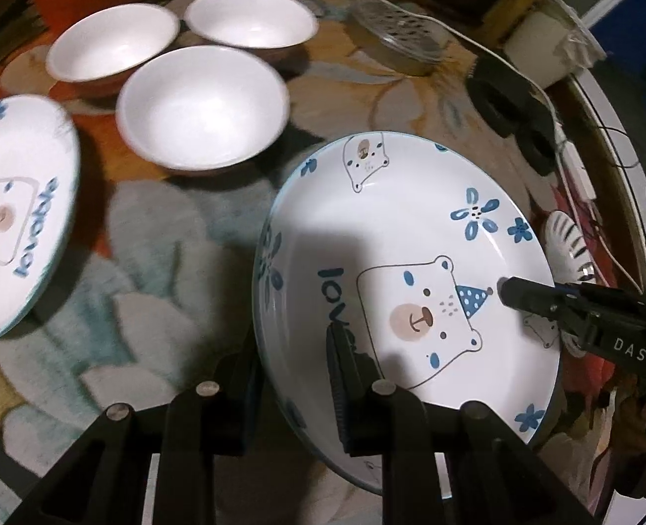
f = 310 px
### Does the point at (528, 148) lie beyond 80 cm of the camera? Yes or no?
no

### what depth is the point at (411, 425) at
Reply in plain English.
Around 6.3 cm.

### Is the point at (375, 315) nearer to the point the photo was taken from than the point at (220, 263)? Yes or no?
yes

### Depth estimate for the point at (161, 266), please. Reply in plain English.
About 17.2 cm from the camera.

